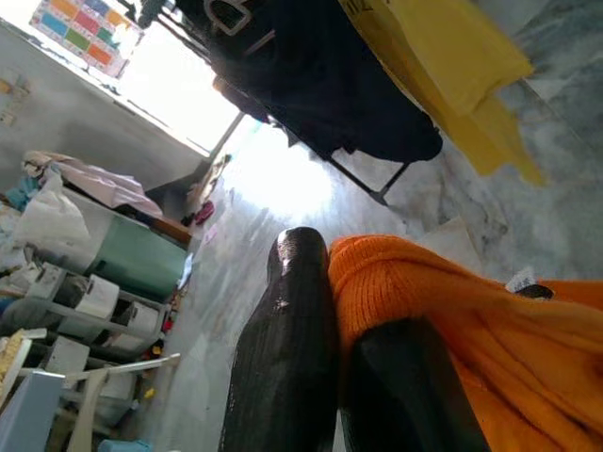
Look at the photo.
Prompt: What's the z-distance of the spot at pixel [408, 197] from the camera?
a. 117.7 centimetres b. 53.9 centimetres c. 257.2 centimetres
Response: a

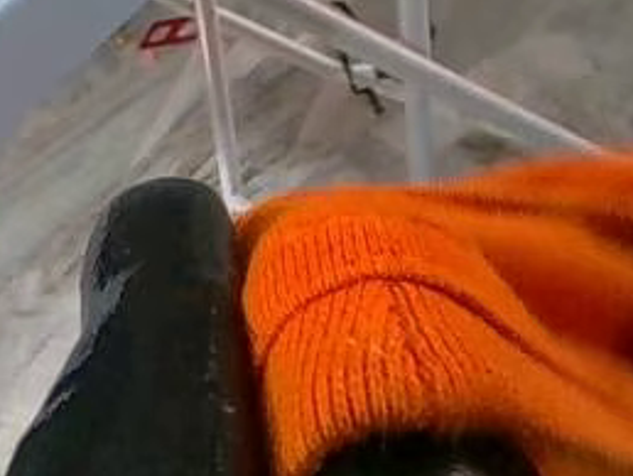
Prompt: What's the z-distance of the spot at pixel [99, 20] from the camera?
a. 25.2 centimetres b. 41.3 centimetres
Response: b

